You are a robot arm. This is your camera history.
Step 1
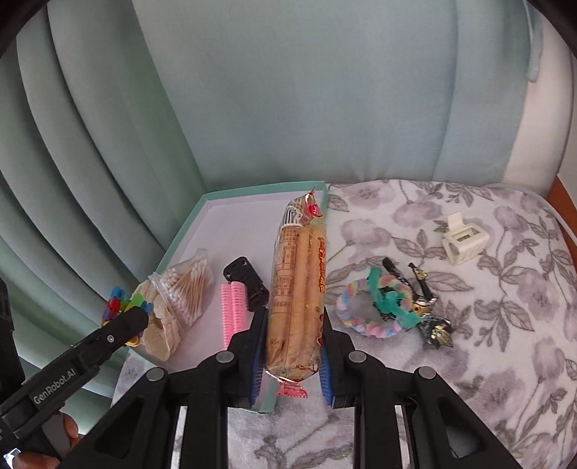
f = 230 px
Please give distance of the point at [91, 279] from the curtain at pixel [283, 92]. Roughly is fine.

0.35 m

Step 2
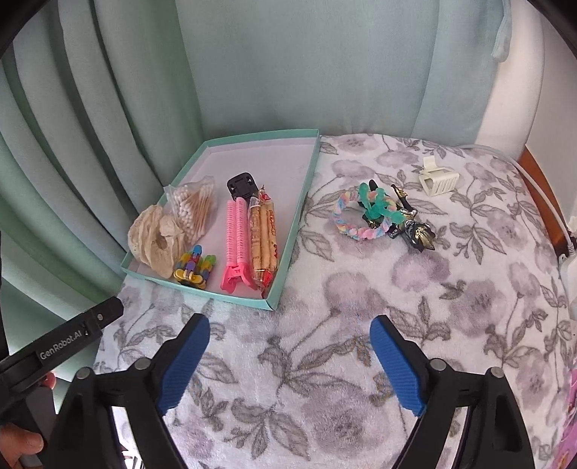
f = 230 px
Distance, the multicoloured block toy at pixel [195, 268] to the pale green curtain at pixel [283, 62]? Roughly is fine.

0.32 m

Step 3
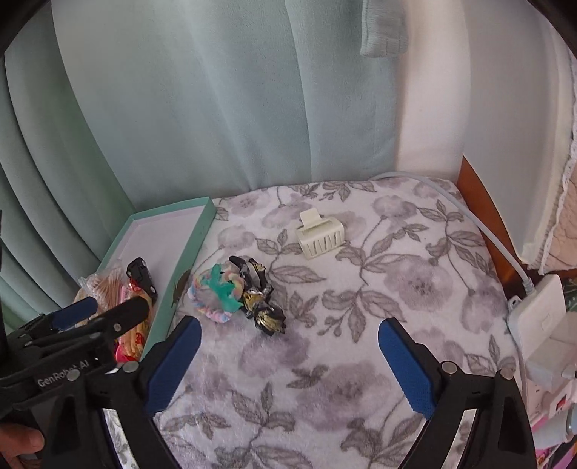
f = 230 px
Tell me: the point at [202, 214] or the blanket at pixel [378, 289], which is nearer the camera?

The blanket at pixel [378, 289]

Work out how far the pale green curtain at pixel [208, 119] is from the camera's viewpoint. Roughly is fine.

0.29 m

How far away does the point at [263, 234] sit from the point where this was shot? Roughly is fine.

0.32 m

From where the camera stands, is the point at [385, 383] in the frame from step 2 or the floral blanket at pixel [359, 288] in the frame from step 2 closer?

The point at [385, 383] in the frame from step 2

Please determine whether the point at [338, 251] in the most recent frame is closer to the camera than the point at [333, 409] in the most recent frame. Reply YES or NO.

NO

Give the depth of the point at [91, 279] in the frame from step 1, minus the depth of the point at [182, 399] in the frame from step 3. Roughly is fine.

0.05 m

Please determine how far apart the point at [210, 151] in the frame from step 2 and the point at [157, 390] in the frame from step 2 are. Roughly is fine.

0.46 m

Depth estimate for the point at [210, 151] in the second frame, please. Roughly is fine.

0.44 m

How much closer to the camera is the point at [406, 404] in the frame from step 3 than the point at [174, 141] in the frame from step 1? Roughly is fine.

0.20 m

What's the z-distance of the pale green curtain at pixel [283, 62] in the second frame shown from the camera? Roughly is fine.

0.29 m

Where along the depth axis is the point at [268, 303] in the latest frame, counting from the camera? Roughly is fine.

0.22 m

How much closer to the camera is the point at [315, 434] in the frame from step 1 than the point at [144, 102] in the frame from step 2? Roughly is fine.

0.12 m

